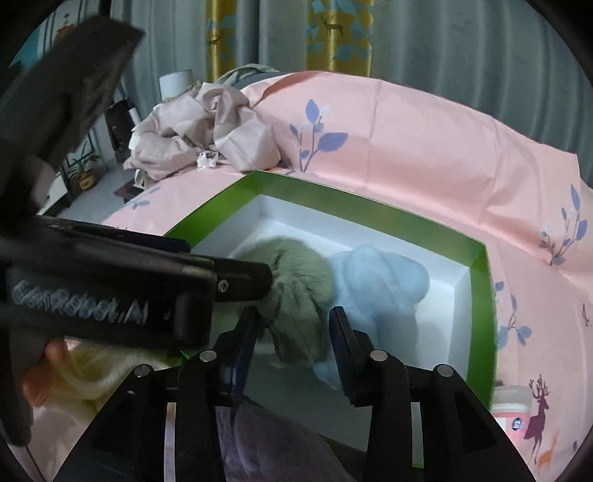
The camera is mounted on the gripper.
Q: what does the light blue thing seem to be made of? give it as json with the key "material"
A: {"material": "fabric"}
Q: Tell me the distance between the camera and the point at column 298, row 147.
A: The camera is 16.4 in from the point at column 298, row 147.
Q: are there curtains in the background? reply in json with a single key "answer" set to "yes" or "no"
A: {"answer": "yes"}
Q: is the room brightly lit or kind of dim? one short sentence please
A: the room looks kind of dim.
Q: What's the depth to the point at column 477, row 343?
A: It's about 4.7 in away.
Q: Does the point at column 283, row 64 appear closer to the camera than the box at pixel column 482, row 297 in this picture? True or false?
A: False
